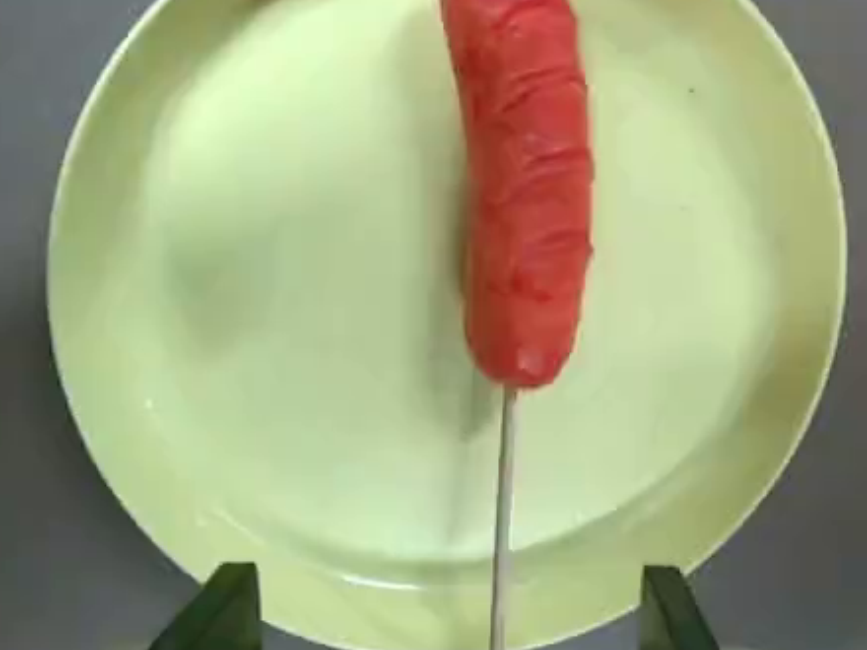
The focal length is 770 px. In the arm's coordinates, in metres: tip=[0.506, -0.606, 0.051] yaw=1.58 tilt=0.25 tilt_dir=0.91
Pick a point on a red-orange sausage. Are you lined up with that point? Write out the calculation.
Red-orange sausage: at (523, 239)
Where the gripper would land: (428, 486)
Offset right in the image ≈ 0.021 m
Offset up in the image ≈ 0.069 m
Image right, in the arm's axes = (cos(yaw), sin(yaw)) = (cos(1.58), sin(1.58)) = (-0.009, 1.000)
Image up, in the arm's axes = (-sin(yaw), cos(yaw)) = (-1.000, -0.009)
Move = offset right × image right + offset up × image up = 0.021 × (-0.009, 1.000) + 0.069 × (-1.000, -0.009) = (-0.069, 0.020) m
Goal = tip + move = (0.506, -0.606) + (-0.069, 0.020) = (0.437, -0.586) m
Distance to move = √((-0.069)² + 0.020²) = 0.072 m
Lined up (within 0.02 m)? 0.072 ≥ 0.02, so no
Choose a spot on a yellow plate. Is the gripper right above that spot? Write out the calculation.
Yellow plate: at (255, 259)
Where the gripper would land: (428, 486)
Offset right in the image ≈ -0.038 m
Offset up in the image ≈ 0.063 m
Image right, in the arm's axes = (cos(yaw), sin(yaw)) = (cos(1.58), sin(1.58)) = (-0.009, 1.000)
Image up, in the arm's axes = (-sin(yaw), cos(yaw)) = (-1.000, -0.009)
Move = offset right × image right + offset up × image up = -0.038 × (-0.009, 1.000) + 0.063 × (-1.000, -0.009) = (-0.063, -0.039) m
Goal = tip + move = (0.506, -0.606) + (-0.063, -0.039) = (0.443, -0.645) m
Distance to move = √((-0.063)² + (-0.039)²) = 0.074 m
Lined up (within 0.02 m)? 0.074 ≥ 0.02, so no
